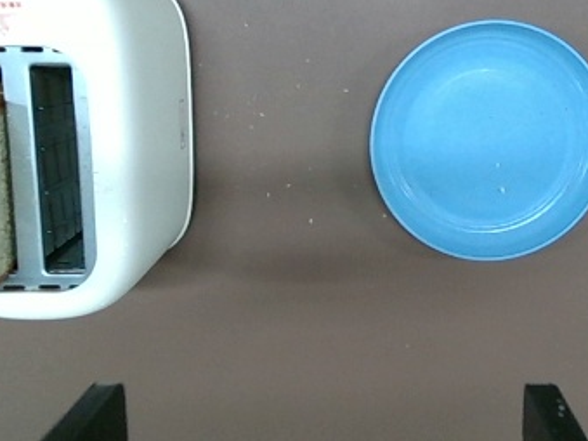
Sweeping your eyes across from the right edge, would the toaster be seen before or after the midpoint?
after
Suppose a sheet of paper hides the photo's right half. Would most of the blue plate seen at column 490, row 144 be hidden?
yes
